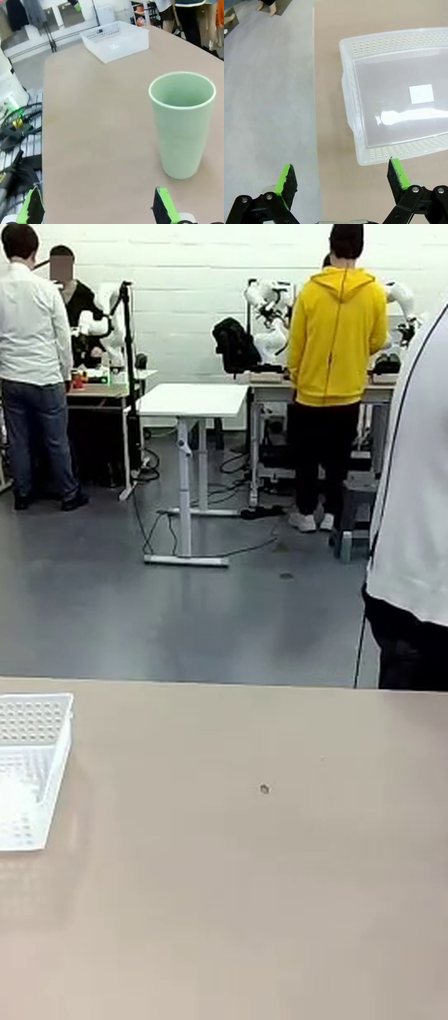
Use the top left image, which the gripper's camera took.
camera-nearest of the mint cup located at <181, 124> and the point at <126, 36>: the mint cup located at <181, 124>
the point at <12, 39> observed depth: 356.6 centimetres
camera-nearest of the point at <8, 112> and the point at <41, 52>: the point at <8, 112>
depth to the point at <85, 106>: 55.6 centimetres
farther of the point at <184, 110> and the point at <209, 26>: the point at <209, 26>
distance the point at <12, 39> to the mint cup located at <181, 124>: 414.8 centimetres
